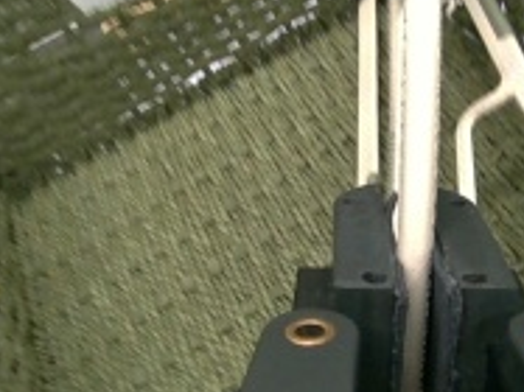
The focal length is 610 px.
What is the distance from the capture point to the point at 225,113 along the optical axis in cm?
32.3

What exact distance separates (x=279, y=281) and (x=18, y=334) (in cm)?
11.0

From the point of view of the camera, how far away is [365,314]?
7.8 centimetres

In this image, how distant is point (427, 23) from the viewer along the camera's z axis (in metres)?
0.080

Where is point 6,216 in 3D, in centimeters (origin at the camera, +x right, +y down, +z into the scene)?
(-12.5, 1.1, 31.9)

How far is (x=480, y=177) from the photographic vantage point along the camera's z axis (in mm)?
252

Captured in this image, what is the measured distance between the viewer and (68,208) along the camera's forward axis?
0.321 metres

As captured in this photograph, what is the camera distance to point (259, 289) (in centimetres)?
26.0

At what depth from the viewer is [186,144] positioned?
32.0cm

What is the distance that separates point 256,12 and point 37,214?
153 millimetres

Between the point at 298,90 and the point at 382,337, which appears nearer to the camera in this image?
the point at 382,337

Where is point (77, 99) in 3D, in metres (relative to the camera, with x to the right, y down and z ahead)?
(-0.090, -0.048, 0.316)

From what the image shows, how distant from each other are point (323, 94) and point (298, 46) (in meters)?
0.041

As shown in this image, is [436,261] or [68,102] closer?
[436,261]

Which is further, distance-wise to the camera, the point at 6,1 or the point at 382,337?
the point at 6,1

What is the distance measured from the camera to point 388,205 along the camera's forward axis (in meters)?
0.103

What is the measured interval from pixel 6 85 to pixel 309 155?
0.144m
